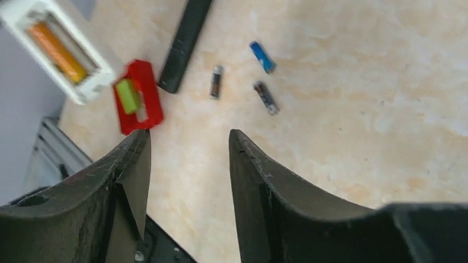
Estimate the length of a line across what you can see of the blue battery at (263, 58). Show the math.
Real size ≈ 4.4 cm
Opposite edges: (253, 41), (272, 72)
Size in the image = √((272 − 253)² + (72 − 41)²) = 36 px
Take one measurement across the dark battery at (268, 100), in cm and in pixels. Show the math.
Real size ≈ 4.2 cm
Opposite edges: (257, 82), (276, 113)
Size in the image = √((276 − 257)² + (113 − 82)²) = 36 px
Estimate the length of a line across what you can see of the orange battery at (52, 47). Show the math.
Real size ≈ 4.3 cm
Opposite edges: (33, 25), (82, 80)
Size in the image = √((82 − 33)² + (80 − 25)²) = 74 px
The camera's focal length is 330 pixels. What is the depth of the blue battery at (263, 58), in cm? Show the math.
Depth = focal length × real size / size in the image = 330 × 4.4 / 36 = 40.3 cm
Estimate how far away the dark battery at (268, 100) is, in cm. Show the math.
Depth = focal length × real size / size in the image = 330 × 4.2 / 36 = 38.5 cm
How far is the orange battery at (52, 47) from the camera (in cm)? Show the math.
Depth = focal length × real size / size in the image = 330 × 4.3 / 74 = 19.2 cm
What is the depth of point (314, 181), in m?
0.336
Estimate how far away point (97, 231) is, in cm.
6.6
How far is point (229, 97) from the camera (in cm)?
41.5
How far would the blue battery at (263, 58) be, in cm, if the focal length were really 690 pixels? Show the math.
Depth = focal length × real size / size in the image = 690 × 4.4 / 36 = 84.3 cm
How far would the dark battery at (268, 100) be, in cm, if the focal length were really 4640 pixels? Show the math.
Depth = focal length × real size / size in the image = 4640 × 4.2 / 36 = 541.3 cm
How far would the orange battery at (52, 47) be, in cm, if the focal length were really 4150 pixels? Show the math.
Depth = focal length × real size / size in the image = 4150 × 4.3 / 74 = 241.1 cm
